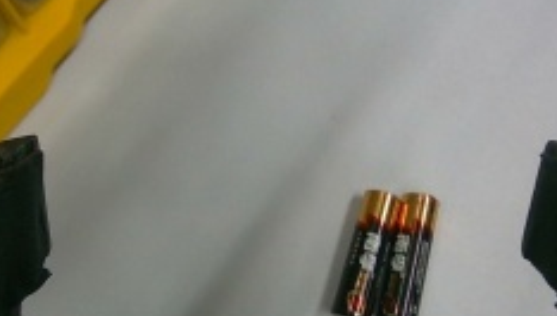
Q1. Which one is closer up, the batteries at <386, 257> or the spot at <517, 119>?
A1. The batteries at <386, 257>

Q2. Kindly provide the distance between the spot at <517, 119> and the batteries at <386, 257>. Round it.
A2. 3 inches

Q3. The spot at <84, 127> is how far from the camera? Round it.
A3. 8 inches

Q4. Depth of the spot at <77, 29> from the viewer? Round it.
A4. 8 inches

